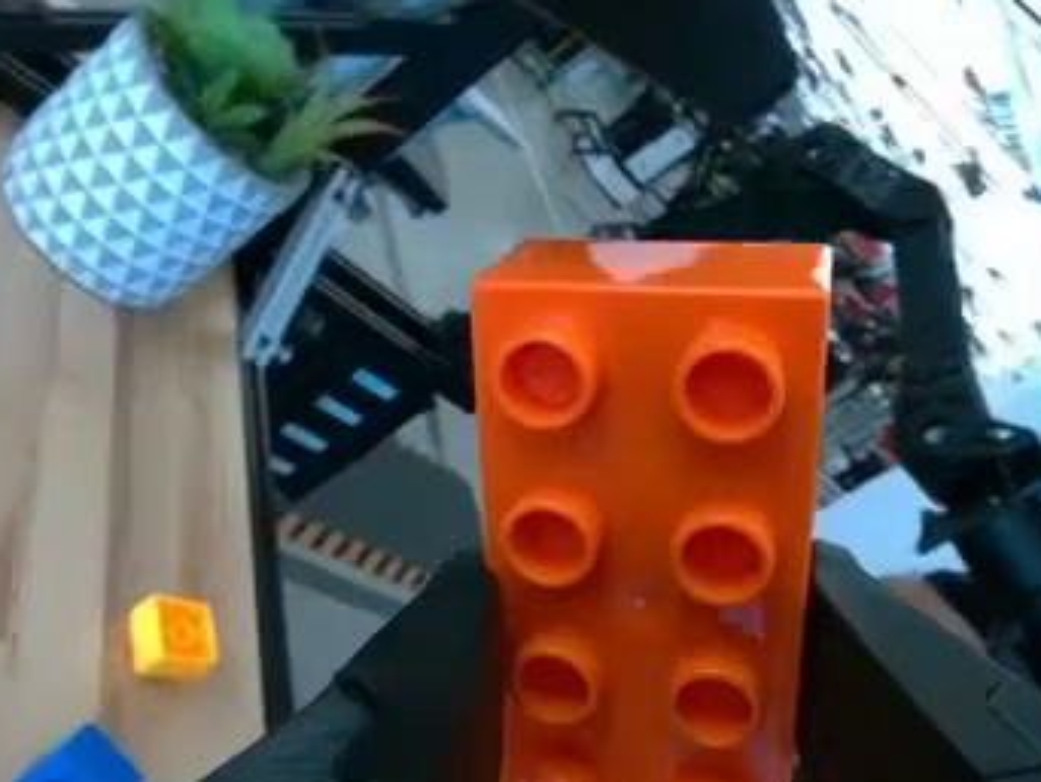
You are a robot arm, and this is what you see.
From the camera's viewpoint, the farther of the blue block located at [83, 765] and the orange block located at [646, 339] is the blue block.
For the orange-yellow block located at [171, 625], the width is 3.6 centimetres.
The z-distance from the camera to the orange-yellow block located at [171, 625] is 45.2 centimetres.
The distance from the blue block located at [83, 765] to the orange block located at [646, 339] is 36.1 centimetres.
